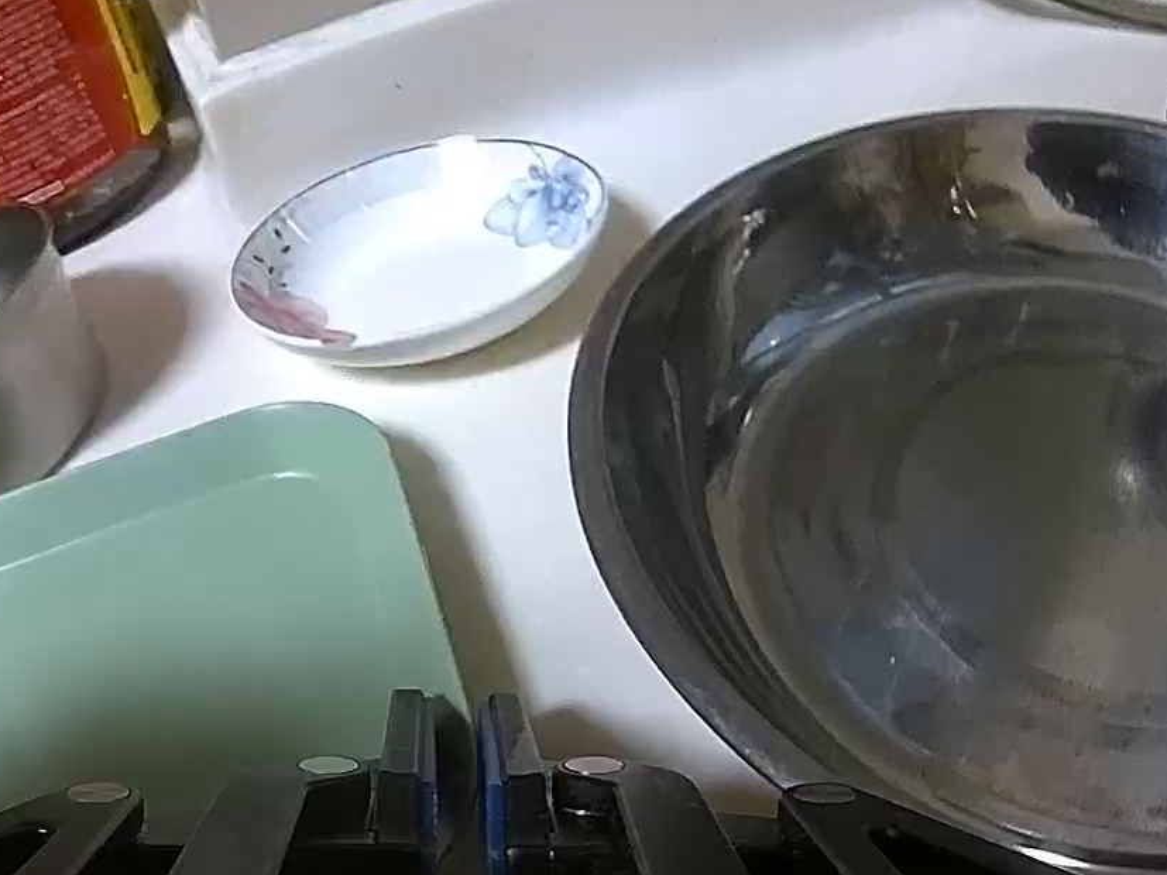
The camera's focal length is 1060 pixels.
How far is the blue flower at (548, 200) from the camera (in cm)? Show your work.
True size ≈ 2.8 cm
Opposite edges: (525, 245), (571, 158)
Size in pixels = sqrt((571 - 525)^2 + (245 - 158)^2) = 98 px
Depth = focal length * true size / size in pixels = 1060 * 2.8 / 98 = 30.3 cm
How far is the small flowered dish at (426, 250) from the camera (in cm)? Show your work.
True size ≈ 10.0 cm
Opposite edges: (240, 309), (605, 197)
Size in pixels = sqrt((605 - 240)^2 + (309 - 197)^2) = 382 px
Depth = focal length * true size / size in pixels = 1060 * 10.0 / 382 = 27.7 cm
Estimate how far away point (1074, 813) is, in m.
0.13
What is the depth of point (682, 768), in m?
0.16
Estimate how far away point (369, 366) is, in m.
0.27
